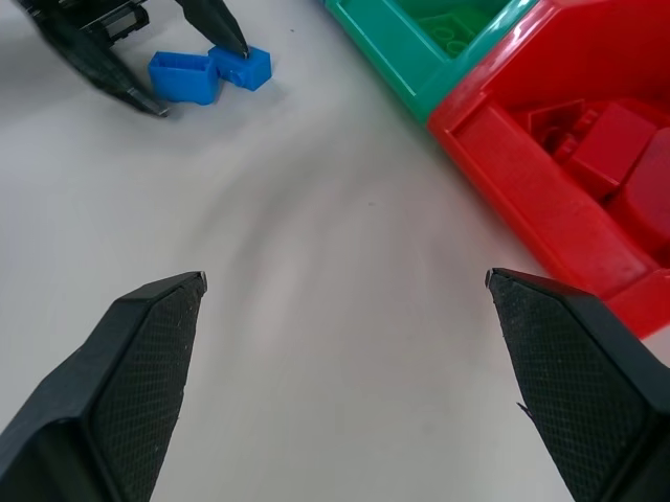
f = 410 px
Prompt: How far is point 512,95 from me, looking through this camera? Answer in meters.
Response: 0.182m

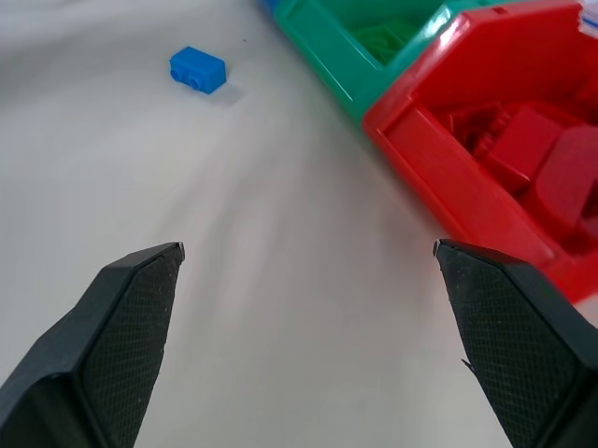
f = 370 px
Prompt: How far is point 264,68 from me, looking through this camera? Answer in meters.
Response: 0.268m

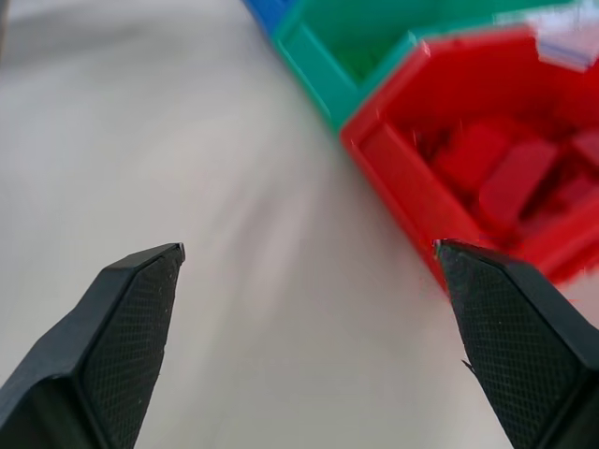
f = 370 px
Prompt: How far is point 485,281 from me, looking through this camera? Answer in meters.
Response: 0.078m

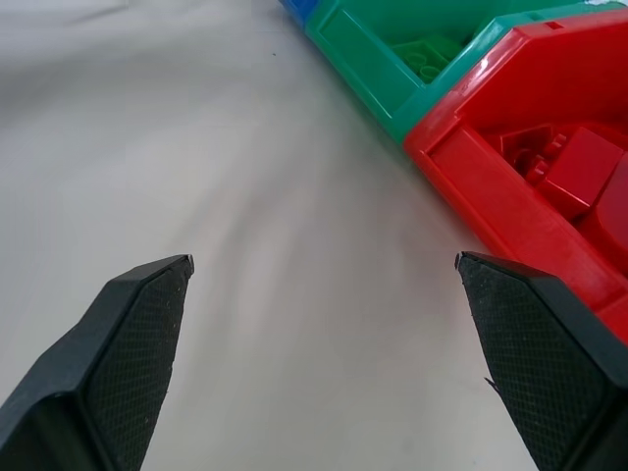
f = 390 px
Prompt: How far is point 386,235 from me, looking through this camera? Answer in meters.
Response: 0.194m

